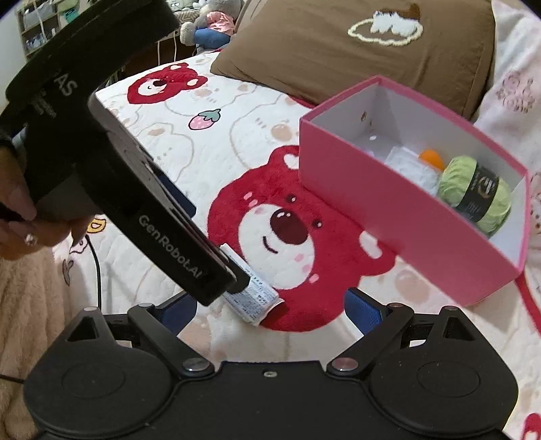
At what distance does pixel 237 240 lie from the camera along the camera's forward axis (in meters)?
0.288

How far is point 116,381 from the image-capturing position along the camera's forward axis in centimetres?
4.5

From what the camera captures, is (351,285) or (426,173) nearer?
(351,285)

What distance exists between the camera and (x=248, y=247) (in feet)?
0.927

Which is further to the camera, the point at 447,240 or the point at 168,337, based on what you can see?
the point at 447,240

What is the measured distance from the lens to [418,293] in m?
0.247

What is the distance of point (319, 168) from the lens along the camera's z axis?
283mm

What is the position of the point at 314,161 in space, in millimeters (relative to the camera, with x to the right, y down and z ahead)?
(52, -84, 282)

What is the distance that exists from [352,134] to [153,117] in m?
0.396

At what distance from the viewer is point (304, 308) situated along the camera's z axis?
0.244m

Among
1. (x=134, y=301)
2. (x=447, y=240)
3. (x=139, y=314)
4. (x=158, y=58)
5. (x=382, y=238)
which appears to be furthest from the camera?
(x=158, y=58)

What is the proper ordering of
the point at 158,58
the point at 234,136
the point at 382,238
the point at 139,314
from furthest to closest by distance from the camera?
the point at 158,58
the point at 234,136
the point at 382,238
the point at 139,314

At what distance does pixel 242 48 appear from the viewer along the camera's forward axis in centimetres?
49.4

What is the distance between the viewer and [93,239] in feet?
0.900

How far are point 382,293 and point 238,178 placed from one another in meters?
0.239

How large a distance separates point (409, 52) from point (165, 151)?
0.443 metres

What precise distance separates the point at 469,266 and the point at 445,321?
7.11 inches

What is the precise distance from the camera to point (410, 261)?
26.2 cm

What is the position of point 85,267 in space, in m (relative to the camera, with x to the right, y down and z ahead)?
(-0.229, 0.041, 0.250)

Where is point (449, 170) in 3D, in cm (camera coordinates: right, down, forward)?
(24.7, -8.8, 27.6)

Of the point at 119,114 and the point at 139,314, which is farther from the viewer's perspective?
the point at 119,114

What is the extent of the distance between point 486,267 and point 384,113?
0.295 meters

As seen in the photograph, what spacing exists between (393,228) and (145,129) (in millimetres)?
465
